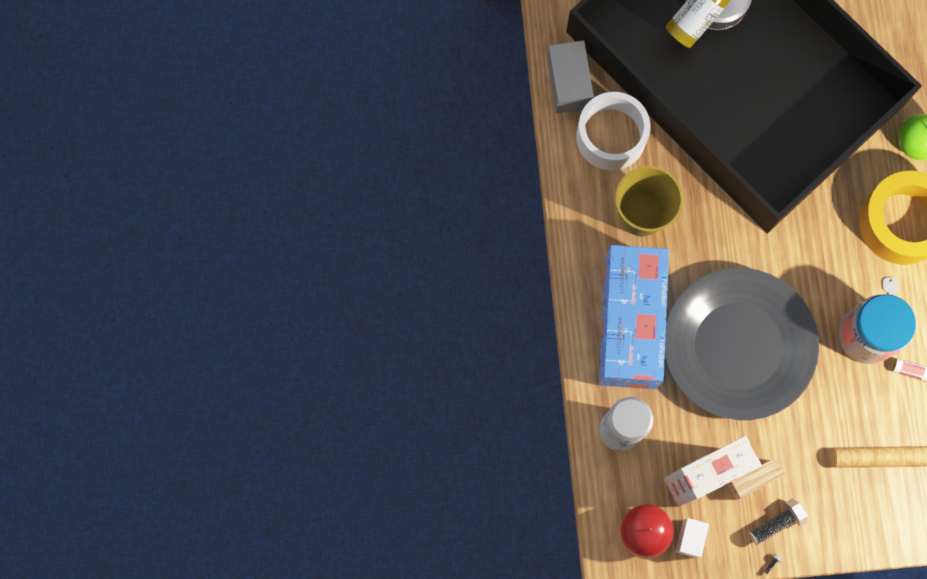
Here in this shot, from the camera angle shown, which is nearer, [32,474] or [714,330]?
[714,330]

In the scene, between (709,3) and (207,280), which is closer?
(709,3)

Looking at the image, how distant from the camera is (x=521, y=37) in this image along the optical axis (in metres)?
2.840

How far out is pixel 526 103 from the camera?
281.4cm

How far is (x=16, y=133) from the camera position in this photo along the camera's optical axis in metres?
2.803

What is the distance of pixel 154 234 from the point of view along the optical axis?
9.071ft

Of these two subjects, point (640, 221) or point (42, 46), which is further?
point (42, 46)

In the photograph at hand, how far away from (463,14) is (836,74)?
100.1 centimetres

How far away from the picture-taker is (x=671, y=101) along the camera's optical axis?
6.579ft

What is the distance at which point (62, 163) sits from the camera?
109.90 inches

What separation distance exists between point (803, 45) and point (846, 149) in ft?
0.503

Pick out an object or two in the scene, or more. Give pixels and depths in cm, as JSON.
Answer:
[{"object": "bolt", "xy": [773, 563], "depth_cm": 188.0}, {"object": "block", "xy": [569, 76], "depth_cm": 196.4}]

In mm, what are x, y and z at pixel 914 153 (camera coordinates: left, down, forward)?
(-583, -175, 1956)

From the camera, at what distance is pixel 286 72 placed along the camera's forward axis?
9.274 ft

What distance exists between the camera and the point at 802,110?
2.003 meters

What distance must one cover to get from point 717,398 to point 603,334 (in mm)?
167

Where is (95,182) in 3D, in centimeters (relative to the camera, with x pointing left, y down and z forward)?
(67.7, -19.8, 278.5)

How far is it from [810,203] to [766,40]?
0.749 feet
